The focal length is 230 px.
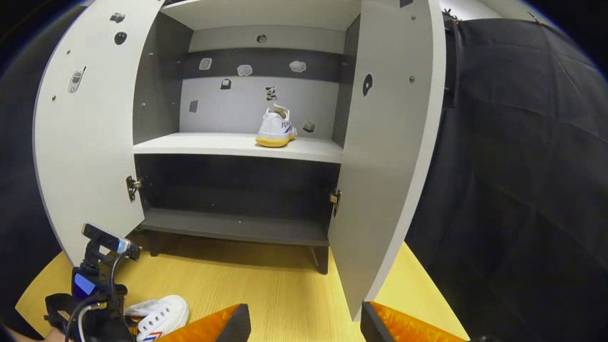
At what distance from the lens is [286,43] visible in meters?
0.60

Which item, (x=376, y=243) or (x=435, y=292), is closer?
(x=376, y=243)

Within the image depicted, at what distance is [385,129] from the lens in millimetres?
262

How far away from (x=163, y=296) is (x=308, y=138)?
1.993ft

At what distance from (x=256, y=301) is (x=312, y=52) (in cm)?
76.9

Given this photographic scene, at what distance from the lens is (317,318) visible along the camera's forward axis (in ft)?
1.22

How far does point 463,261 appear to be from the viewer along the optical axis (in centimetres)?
70.8

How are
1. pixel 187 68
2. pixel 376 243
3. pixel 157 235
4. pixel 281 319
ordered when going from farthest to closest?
pixel 187 68
pixel 157 235
pixel 281 319
pixel 376 243

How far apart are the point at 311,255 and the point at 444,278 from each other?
2.283 feet

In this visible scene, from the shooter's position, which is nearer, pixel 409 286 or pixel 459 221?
pixel 409 286

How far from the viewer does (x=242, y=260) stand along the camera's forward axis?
53.9 centimetres

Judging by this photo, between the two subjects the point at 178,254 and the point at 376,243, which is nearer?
the point at 376,243

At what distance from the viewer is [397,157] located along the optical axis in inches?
8.93

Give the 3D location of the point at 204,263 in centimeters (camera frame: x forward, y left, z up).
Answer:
(50.1, 26.0, -26.0)

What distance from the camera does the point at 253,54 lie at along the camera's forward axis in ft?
2.00

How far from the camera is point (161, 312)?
263mm

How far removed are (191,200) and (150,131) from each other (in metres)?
0.26

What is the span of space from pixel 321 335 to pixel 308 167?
1.768 feet

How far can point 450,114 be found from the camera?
0.87 metres

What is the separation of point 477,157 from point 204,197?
101.3 centimetres

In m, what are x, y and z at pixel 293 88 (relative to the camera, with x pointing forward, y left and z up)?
(0.648, 0.031, 0.284)

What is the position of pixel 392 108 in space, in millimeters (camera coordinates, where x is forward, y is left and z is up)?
(246, -102, 86)

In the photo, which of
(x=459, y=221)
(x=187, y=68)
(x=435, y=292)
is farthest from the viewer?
(x=459, y=221)
